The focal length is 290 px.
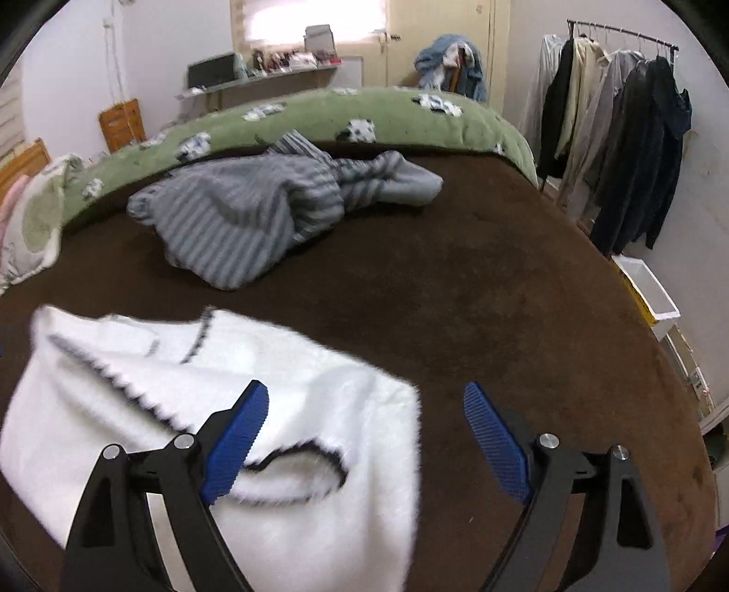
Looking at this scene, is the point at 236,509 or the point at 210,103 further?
the point at 210,103

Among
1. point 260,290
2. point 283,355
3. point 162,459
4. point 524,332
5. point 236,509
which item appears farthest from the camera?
point 260,290

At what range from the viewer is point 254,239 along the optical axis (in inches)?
12.49

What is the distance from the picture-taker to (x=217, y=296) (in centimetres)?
31.0

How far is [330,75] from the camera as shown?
1524 mm

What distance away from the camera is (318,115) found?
1.798 ft

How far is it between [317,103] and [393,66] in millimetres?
1532

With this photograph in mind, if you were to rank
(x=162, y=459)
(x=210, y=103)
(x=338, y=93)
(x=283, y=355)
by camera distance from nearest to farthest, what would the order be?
(x=162, y=459) < (x=283, y=355) < (x=338, y=93) < (x=210, y=103)

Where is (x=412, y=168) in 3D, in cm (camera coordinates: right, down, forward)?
(7.2, -19.4, 39.8)

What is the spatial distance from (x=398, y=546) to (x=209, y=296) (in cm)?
32.0

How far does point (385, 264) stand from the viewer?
0.341 metres

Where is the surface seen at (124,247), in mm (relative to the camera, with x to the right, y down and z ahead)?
(-487, -104, 419)

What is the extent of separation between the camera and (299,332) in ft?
0.894

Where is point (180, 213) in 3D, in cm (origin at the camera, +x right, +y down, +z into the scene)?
(-24.5, -11.2, 31.1)

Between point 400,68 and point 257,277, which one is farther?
point 400,68

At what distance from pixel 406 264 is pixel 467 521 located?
278 mm

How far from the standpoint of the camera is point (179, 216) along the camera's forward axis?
310mm

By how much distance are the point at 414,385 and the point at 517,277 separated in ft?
0.645

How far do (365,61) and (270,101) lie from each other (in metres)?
1.409

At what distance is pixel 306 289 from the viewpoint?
315mm

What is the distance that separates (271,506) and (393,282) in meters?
0.251

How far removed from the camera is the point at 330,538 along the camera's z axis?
0.129 meters
